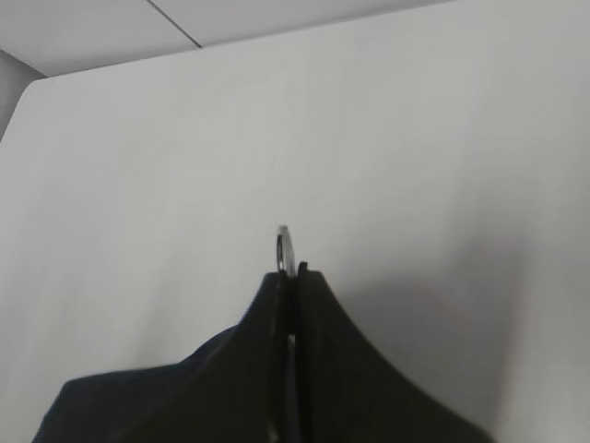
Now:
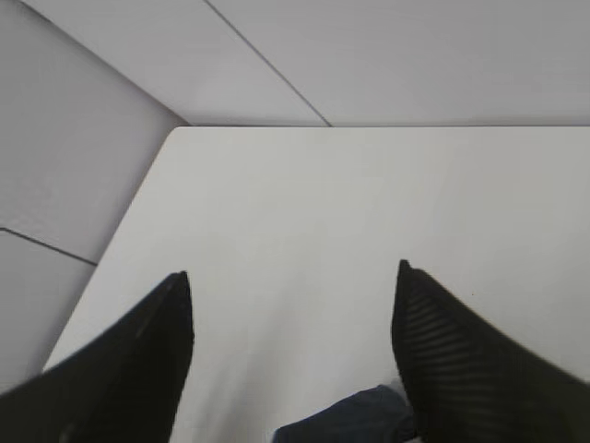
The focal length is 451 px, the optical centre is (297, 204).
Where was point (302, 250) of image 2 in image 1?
[181, 189]
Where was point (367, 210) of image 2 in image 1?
[246, 131]
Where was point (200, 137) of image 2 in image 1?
[60, 89]
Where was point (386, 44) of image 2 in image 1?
out of view
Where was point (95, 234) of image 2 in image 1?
out of view
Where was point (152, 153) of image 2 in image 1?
[8, 118]
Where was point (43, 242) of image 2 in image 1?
out of view
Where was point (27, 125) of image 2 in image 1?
out of view
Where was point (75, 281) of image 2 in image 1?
out of view
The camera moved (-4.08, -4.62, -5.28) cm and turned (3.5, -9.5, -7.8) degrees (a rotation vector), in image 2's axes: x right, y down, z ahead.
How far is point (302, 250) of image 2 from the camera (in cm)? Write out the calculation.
Same point in image 1: (181, 189)
Lens distortion: small
With the camera's turn undone = (181, 189) rotated by (-3.5, 9.5, 7.8) degrees = (259, 206)
Disparity in y = 206 - 250 = -44 px
Pixels from centre = 206 - 204 = 2 px
Depth = (focal length · move down - pixels from centre · move ahead) / disparity = (451 · (-4.62) - 2 · (-5.28)) / (-44) = (-2083.62 - (-10.56)) / (-44) = -2073.06 / (-44) = 47.1 cm
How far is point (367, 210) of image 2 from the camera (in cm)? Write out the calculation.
Same point in image 1: (246, 131)
Lens distortion: small
With the camera's turn undone = (246, 131) rotated by (-3.5, 9.5, 7.8) degrees = (329, 158)
Disparity in y = 158 - 210 = -52 px
Pixels from centre = 158 - 204 = -46 px
Depth = (focal length · move down - pixels from centre · move ahead) / disparity = (451 · (-4.62) - (-46) · (-5.28)) / (-52) = (-2083.62 - 242.88) / (-52) = -2326.5 / (-52) = 44.7 cm
